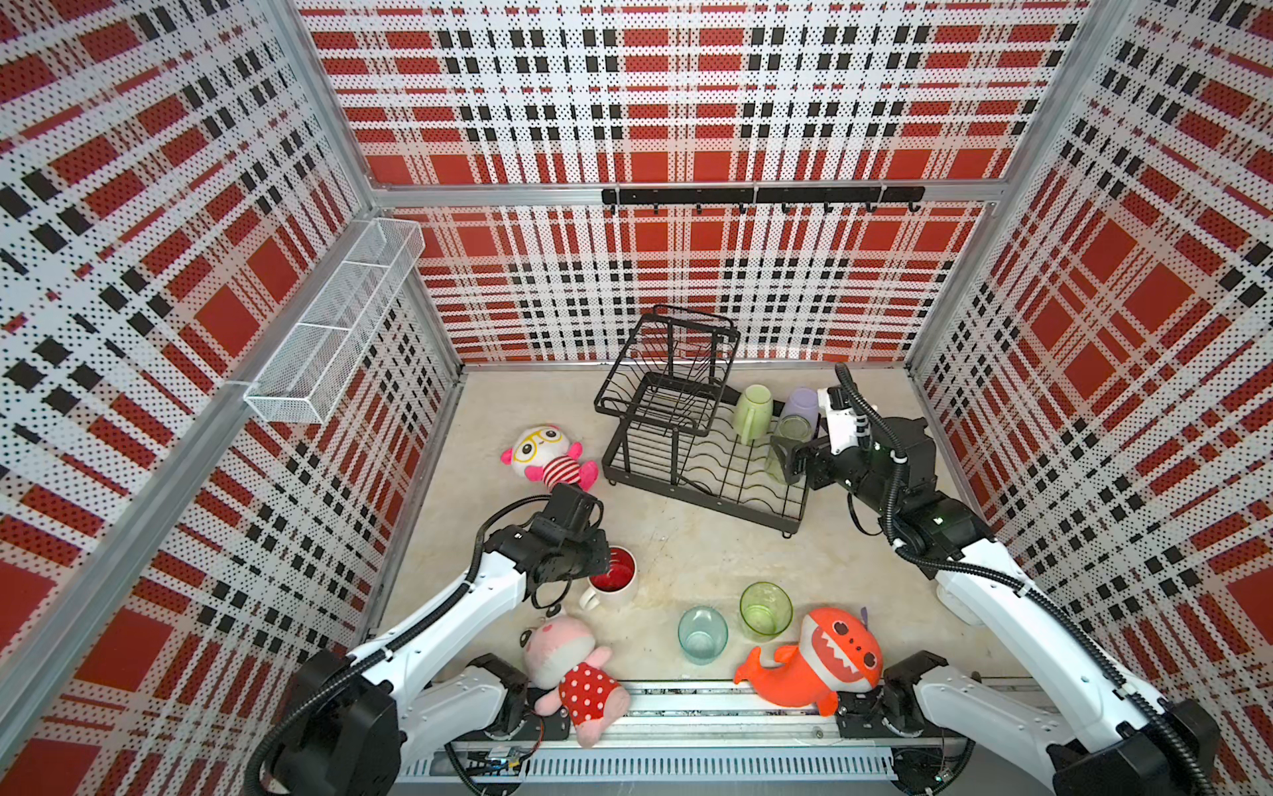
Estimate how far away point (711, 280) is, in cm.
110.8
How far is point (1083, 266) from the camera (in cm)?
77.0
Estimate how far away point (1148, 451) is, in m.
0.668
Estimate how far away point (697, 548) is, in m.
0.933
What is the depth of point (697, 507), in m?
0.972
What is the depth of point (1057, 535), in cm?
82.9
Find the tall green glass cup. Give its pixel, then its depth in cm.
(786, 425), 91.6 cm
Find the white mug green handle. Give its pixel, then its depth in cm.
(752, 414), 99.1 cm
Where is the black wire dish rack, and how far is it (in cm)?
(677, 433), 81.3 cm
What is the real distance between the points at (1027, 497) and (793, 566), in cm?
44.8
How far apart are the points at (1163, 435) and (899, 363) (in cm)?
62.8
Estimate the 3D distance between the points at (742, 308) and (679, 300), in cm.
15.8
